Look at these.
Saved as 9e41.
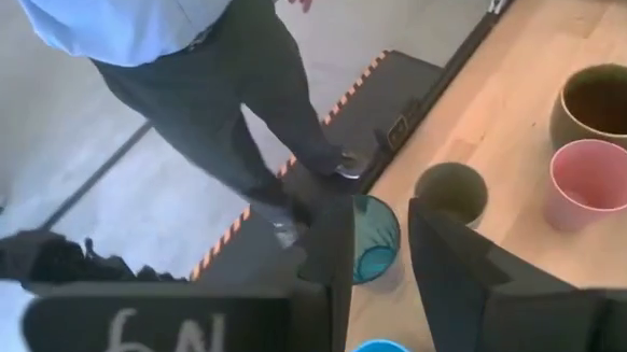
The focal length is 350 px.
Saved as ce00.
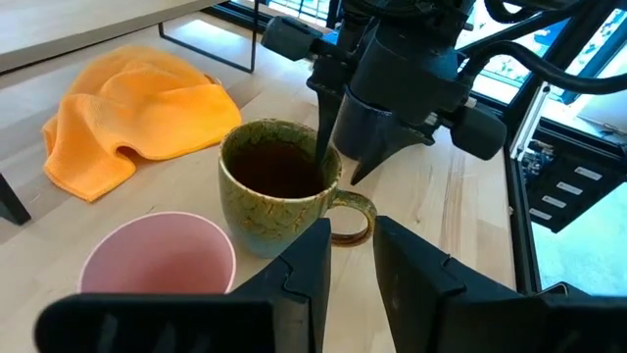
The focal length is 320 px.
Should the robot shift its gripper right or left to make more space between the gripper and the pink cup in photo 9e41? Left
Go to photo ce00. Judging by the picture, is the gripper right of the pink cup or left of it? Right
